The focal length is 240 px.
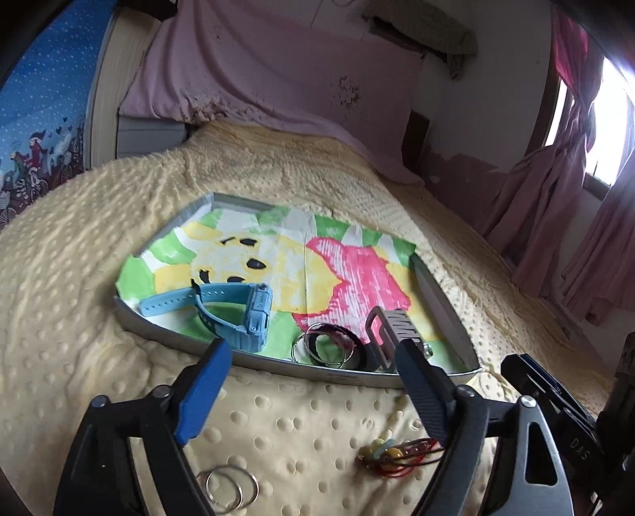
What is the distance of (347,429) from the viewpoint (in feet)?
0.513

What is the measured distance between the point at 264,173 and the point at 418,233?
0.413m

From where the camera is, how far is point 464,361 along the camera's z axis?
23.0 centimetres

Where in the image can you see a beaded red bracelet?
[397,456]

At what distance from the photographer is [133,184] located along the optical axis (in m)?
0.313

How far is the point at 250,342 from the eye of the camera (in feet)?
0.543

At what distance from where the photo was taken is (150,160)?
1.341ft

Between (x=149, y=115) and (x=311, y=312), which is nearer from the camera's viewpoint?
(x=311, y=312)

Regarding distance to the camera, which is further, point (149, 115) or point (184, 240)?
point (149, 115)

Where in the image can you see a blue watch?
(237,313)

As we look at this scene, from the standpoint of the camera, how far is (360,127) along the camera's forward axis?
133.1cm

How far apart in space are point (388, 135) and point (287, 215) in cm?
143.5

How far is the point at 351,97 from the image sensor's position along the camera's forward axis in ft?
4.025

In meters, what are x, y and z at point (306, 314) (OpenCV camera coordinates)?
(-0.007, 0.038, 0.242)

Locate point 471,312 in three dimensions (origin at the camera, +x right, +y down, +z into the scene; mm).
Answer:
(268, 61, 350)

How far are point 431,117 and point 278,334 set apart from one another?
6.182 ft

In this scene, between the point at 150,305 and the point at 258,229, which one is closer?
the point at 150,305

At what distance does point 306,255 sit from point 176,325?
0.199 m

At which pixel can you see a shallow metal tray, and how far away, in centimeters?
[277, 366], 15.9 centimeters

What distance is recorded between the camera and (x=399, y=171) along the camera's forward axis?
1.278 meters

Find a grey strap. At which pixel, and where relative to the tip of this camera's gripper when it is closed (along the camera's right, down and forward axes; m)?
(391, 333), offset (0.062, 0.011, 0.054)

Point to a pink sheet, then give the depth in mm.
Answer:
(277, 71), 1054 mm
